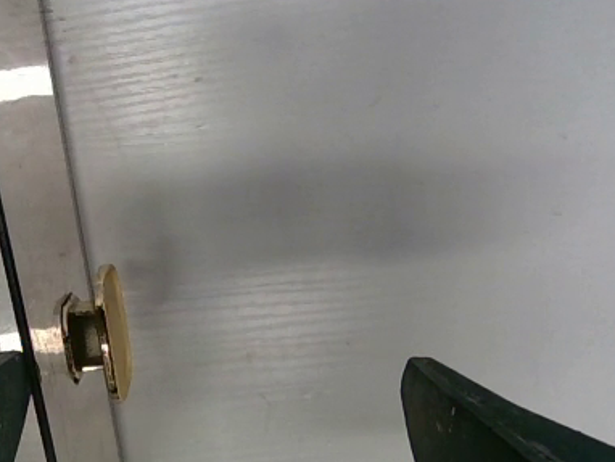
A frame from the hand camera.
What's the camera's distance to the spot at pixel (382, 16)? -> 20.1 centimetres.
The spot at pixel (469, 390) or the gold knob at (107, 330), which one's closer? -> The spot at pixel (469, 390).
What distance separates the spot at pixel (448, 18) from the camera? -> 20.3 centimetres.
the depth at the spot at pixel (422, 250)? -> 22.0 centimetres.
